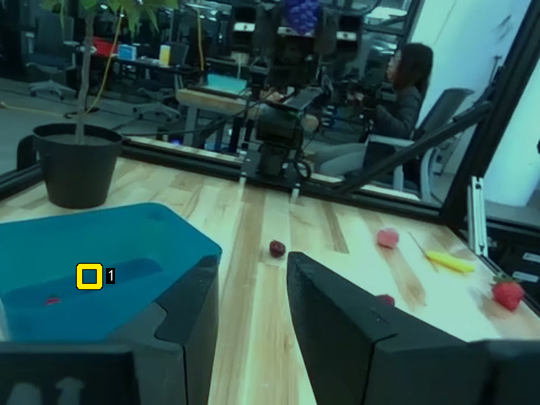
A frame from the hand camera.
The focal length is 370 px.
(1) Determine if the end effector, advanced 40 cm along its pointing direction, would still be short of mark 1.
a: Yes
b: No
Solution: b
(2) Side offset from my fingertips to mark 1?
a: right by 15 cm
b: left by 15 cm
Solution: b
